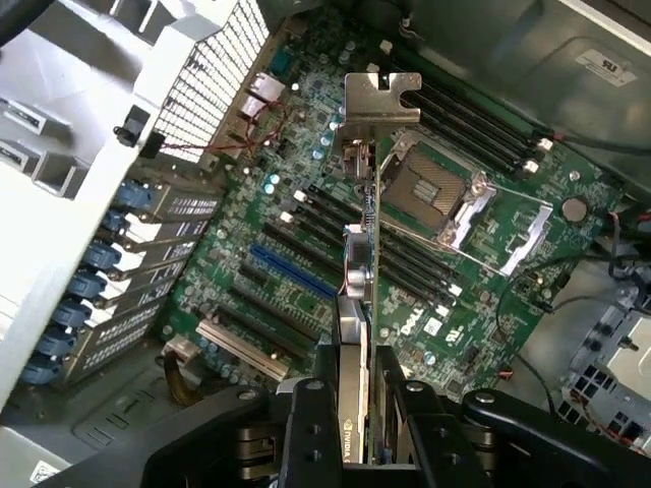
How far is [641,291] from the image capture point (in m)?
0.329

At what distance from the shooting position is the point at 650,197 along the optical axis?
1.053ft

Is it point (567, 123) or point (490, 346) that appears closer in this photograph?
point (567, 123)

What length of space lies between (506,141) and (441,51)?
0.088 meters

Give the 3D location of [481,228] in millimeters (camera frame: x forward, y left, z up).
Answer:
(333, -131, 17)

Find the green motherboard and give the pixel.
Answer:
(267, 218)

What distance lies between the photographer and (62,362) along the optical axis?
0.808 feet

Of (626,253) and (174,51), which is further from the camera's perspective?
(626,253)

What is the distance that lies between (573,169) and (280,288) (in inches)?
10.34

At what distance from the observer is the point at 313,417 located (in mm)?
90

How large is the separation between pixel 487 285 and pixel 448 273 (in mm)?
36

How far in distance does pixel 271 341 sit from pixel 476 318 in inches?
6.96

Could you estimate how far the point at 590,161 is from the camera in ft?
1.060

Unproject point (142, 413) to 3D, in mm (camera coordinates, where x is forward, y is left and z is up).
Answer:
(276, 126, -115)

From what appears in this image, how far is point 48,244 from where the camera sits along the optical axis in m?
0.373

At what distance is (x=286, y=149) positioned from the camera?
33.6 centimetres

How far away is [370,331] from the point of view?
0.493ft

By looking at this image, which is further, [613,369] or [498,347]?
[498,347]
